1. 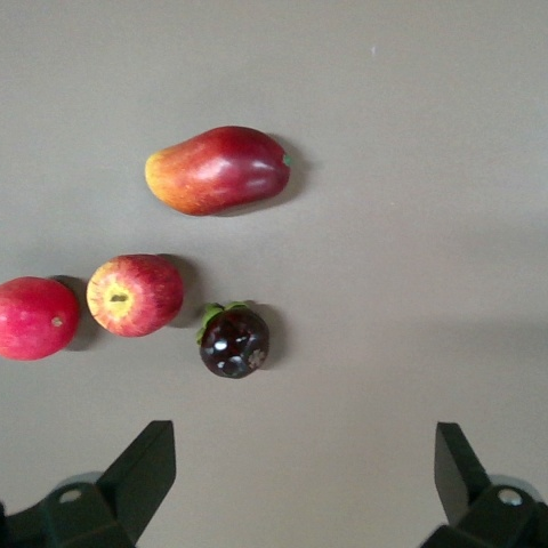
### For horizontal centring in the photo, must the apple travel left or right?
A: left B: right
B

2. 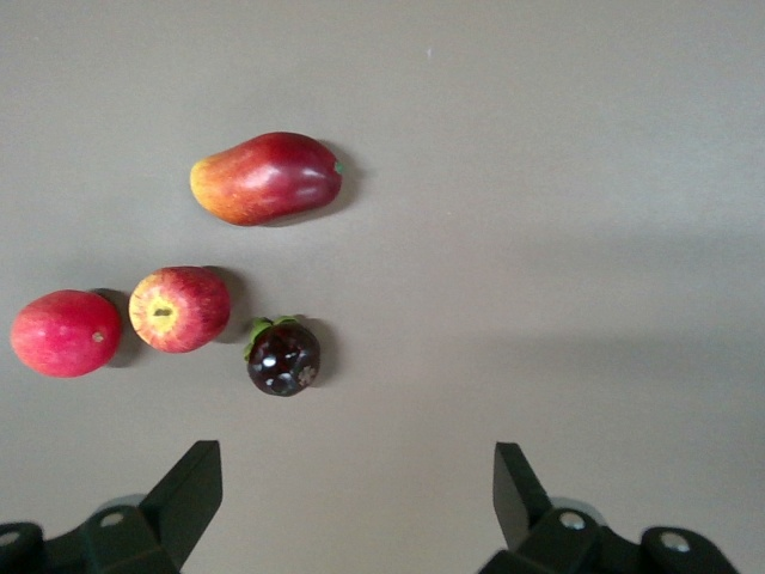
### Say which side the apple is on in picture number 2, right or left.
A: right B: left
B

